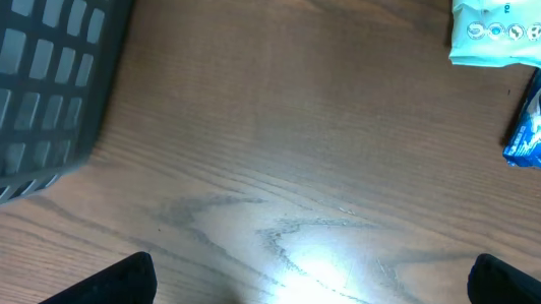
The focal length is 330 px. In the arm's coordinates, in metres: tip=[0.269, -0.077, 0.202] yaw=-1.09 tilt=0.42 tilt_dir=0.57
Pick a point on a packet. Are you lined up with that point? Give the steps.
Packet: at (495, 17)
Going straight down, the gripper lands at: (316, 183)
Error right in the picture ≈ 0.141 m
Error up in the picture ≈ 0.138 m
Picture right, in the arm's axes = (cos(yaw), sin(yaw)) = (cos(-1.09), sin(-1.09)) = (0.462, -0.887)
Picture up, in the arm's axes = (-sin(yaw), cos(yaw)) = (0.887, 0.462)
Move = error right × picture right + error up × picture up = 0.141 × (0.462, -0.887) + 0.138 × (0.887, 0.462) = (0.188, -0.061) m
Target = tip + move = (0.269, -0.077) + (0.188, -0.061) = (0.457, -0.138) m
Length of the move = √(0.188² + (-0.061)²) = 0.198 m
Lined up (within 0.02 m)? 0.198 ≥ 0.02, so no
